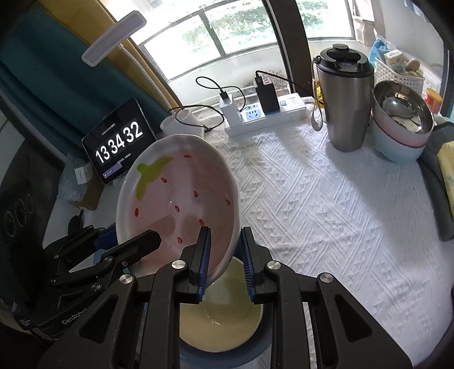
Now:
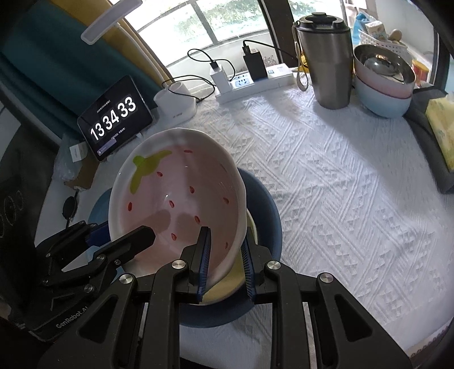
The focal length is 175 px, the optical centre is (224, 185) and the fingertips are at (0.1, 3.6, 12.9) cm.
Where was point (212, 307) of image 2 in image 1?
[214, 355]
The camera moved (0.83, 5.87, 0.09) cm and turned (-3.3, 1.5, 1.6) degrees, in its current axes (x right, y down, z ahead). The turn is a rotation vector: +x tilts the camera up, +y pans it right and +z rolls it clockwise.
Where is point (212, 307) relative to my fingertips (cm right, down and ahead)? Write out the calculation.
In image 1: (214, 355)
Lens distortion: too large to triangulate
Depth ≈ 11.9 cm
Right of the camera ≈ -1.0 cm
Down from the camera ≈ 10.1 cm
Offset = (right, down, depth) - fingertips = (-1.0, 10.1, 11.9) - (0.1, 3.6, 12.9) = (-1.1, 6.5, -1.0) cm
Would closing now pinch that exact spot? no
